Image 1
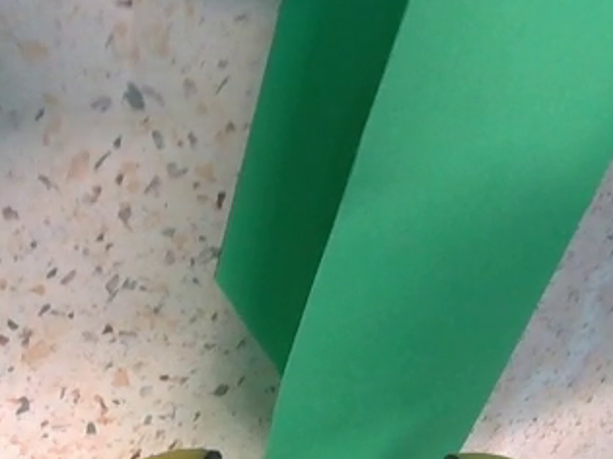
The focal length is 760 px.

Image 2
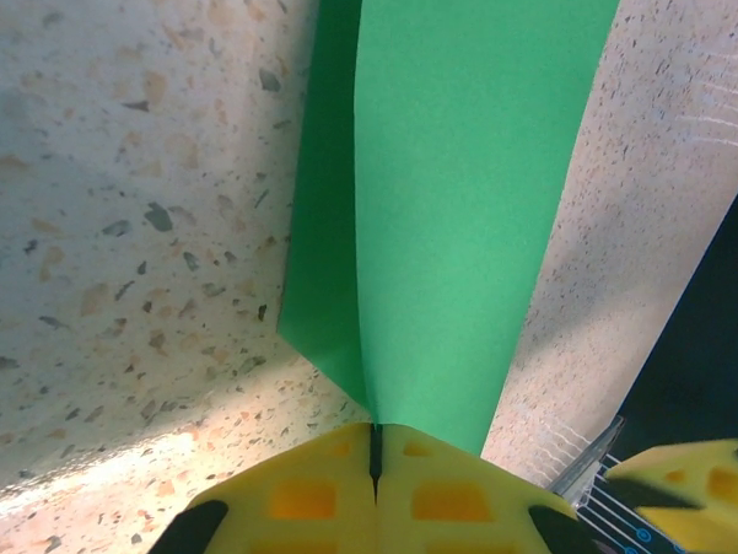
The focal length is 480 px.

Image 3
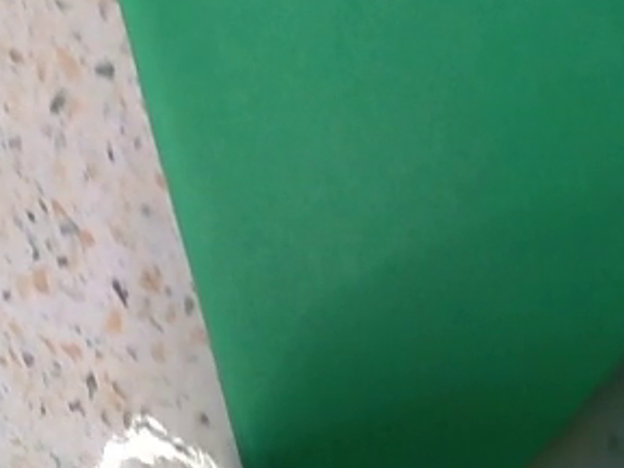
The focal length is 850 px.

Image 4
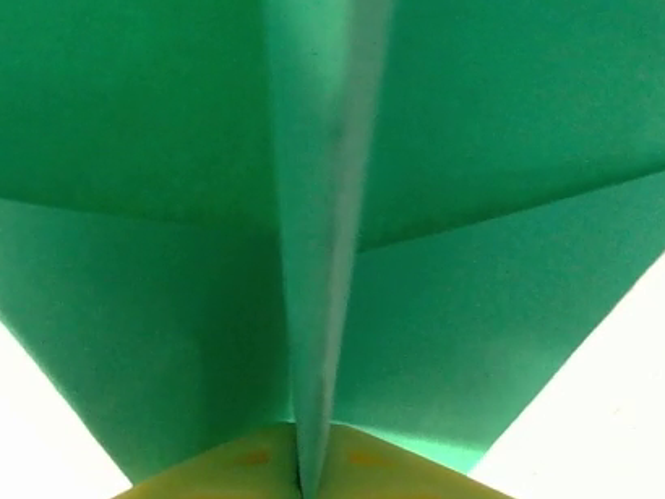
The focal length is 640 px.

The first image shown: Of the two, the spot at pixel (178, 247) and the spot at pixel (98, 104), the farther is the spot at pixel (178, 247).
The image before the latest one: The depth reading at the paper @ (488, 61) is 6.5 cm.
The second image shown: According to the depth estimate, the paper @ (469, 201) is 11.6 cm from the camera.
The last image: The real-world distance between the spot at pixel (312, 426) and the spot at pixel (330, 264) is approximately 2.2 cm.
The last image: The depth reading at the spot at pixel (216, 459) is 7.8 cm.
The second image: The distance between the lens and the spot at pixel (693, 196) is 32.9 cm.
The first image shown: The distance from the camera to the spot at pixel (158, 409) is 16.4 cm.
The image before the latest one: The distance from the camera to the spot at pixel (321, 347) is 8.0 cm.
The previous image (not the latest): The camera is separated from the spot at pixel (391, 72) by 6.9 cm.
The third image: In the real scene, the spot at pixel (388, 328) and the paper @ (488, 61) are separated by 2.5 cm, point to point.
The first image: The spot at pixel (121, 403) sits 15.6 cm from the camera.
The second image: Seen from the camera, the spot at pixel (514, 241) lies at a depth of 14.3 cm.
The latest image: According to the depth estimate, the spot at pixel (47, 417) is 15.9 cm from the camera.
